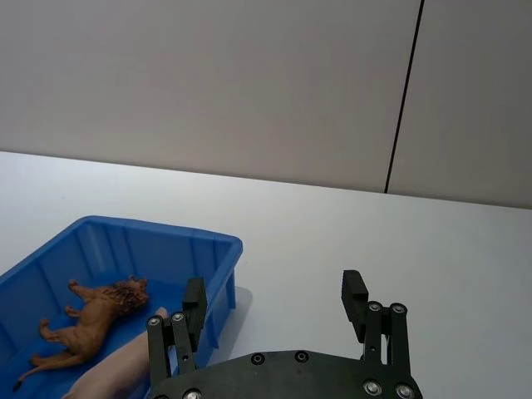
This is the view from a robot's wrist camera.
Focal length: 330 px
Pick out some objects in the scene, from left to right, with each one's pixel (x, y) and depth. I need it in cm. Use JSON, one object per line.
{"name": "blue plastic bin", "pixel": [94, 251], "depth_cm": 34.8}
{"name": "brown lion figurine", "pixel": [103, 305], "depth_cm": 28.8}

